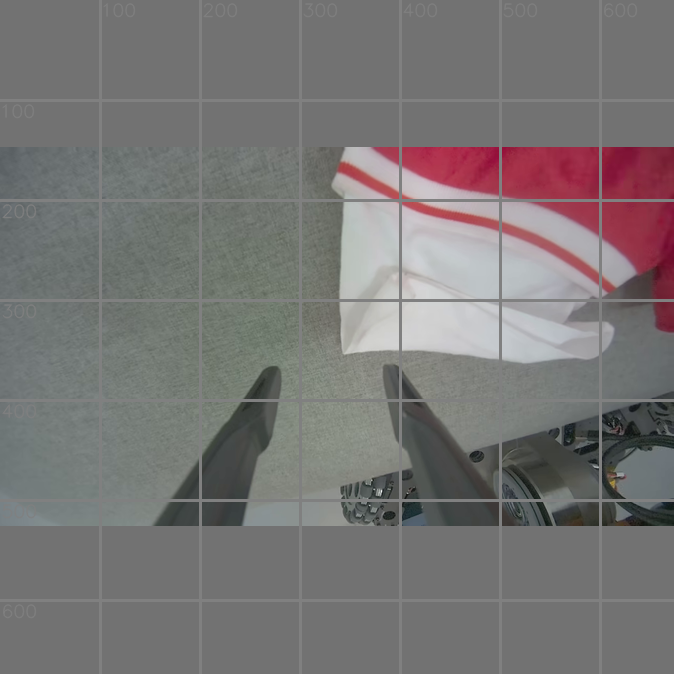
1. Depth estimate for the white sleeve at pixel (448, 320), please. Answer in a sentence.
It's 12.7 cm away.
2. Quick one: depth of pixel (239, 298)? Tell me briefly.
About 13.7 cm from the camera.
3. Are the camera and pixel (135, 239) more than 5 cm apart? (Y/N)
Y
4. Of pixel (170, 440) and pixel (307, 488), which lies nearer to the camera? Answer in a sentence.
The closer one is pixel (170, 440).
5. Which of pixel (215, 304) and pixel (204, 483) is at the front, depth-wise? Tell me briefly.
Pixel (204, 483), I think.
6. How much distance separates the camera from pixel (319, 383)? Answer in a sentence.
Its depth is about 15.8 cm.
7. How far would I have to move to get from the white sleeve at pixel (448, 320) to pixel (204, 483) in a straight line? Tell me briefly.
Roughly 11.7 cm in a straight line.
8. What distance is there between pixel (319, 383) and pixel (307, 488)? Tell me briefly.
Estimated: 10.3 cm.
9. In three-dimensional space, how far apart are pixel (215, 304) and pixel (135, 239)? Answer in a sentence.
They're about 4.7 cm apart.
